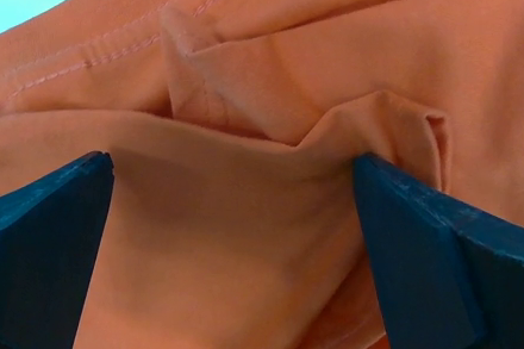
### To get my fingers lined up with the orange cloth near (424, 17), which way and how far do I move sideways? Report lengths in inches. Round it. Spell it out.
Right by two inches

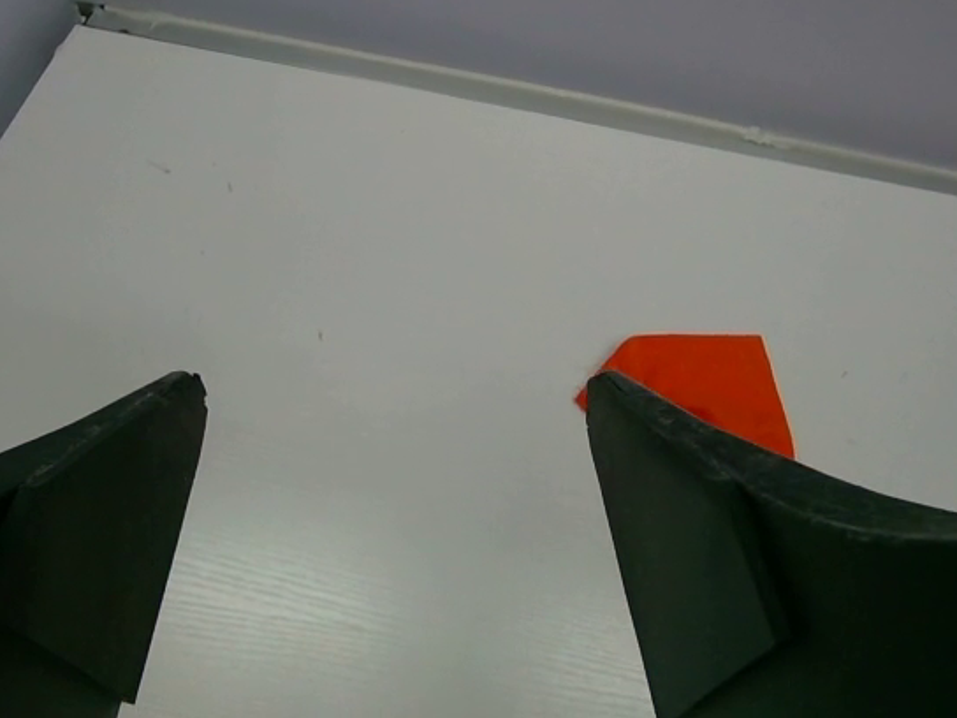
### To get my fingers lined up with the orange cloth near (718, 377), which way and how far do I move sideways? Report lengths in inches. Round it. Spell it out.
Right by eight inches

